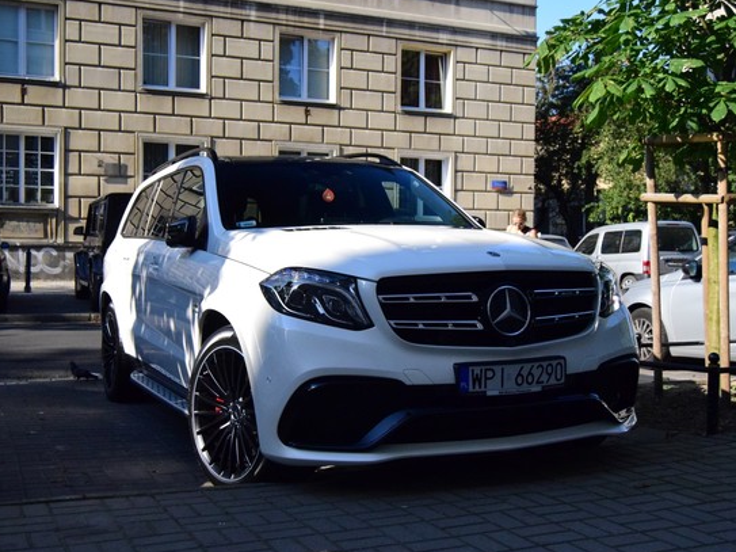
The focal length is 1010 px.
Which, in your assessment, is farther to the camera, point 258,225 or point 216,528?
point 258,225

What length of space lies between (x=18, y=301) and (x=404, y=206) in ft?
47.3

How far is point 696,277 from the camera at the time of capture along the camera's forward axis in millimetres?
9985

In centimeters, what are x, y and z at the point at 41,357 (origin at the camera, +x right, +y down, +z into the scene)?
(-362, 90, 1110)

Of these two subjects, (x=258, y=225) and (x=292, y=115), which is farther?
(x=292, y=115)

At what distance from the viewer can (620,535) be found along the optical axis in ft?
14.0

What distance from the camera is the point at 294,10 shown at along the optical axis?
26.0 metres

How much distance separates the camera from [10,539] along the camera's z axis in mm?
4095

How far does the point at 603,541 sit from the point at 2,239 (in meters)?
21.4

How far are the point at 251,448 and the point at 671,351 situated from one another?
278 inches

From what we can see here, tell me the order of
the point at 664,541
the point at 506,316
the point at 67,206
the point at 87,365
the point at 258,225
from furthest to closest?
the point at 67,206, the point at 87,365, the point at 258,225, the point at 506,316, the point at 664,541

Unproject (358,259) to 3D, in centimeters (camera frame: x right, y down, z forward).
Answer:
(-5, -8, 485)

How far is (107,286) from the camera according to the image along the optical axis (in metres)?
8.27

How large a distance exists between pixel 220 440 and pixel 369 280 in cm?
129

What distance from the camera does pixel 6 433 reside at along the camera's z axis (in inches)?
266

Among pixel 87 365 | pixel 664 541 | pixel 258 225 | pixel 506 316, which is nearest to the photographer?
pixel 664 541

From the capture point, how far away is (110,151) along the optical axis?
79.1 ft

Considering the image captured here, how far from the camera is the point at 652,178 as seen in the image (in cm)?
737

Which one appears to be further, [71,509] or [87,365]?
[87,365]

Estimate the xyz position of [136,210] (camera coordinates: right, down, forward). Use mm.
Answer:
(-1875, -526, 8130)

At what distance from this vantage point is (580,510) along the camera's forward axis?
4629 mm

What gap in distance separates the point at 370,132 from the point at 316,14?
340 cm

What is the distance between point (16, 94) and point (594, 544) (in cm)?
2172
